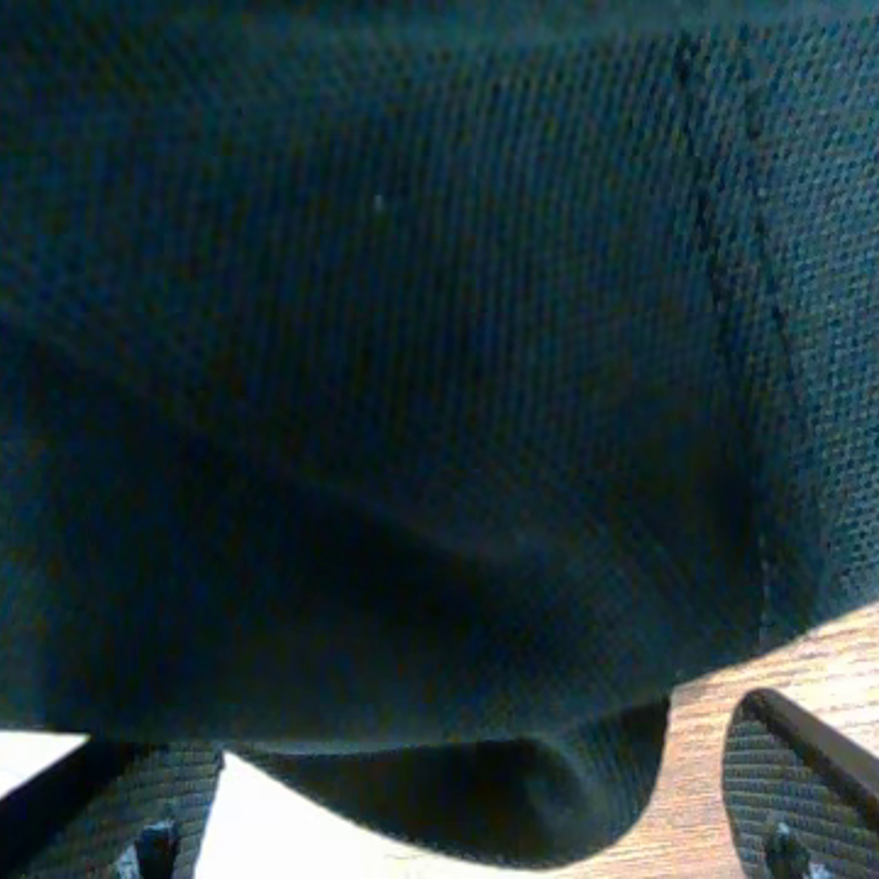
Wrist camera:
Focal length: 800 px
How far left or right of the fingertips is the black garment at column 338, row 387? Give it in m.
Left by 0.011 m.

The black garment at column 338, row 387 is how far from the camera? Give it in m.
Around 0.069 m.

